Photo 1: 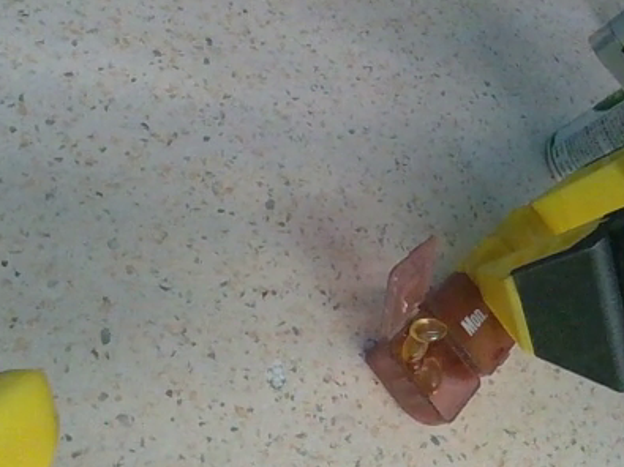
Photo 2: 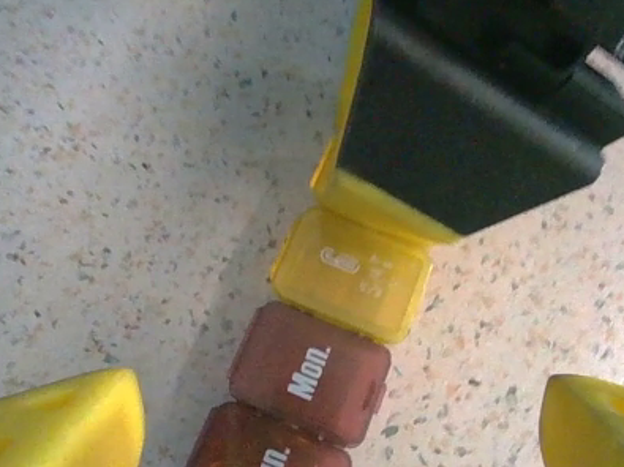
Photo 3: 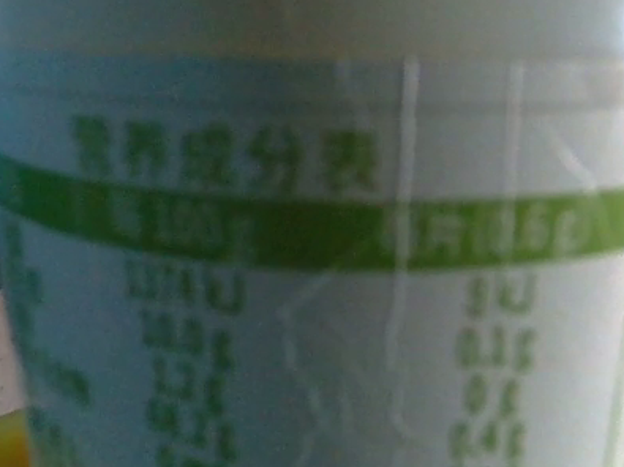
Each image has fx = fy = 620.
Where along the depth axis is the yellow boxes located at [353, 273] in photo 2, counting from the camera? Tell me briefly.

172 mm.

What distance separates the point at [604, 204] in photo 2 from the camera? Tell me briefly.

The depth is 204 mm.

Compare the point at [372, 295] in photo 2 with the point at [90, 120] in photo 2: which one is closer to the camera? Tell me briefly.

That's the point at [372, 295] in photo 2.

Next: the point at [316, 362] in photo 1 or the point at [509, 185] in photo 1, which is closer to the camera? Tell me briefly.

The point at [316, 362] in photo 1, by the look of it.

